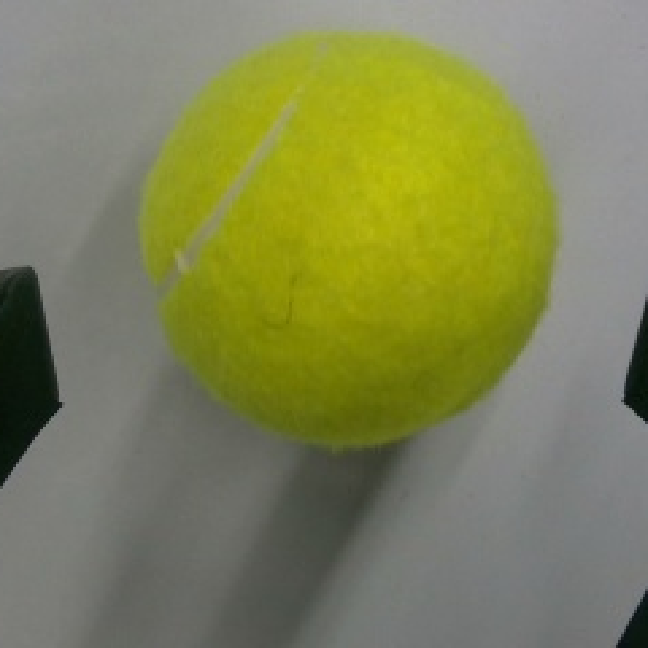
### The tennis ball — how wide is it in reality?
1: 0.093 m 2: 0.062 m
2

### Work out how far the tennis ball is from the camera's viewpoint.
1: 0.078 m 2: 0.111 m
1

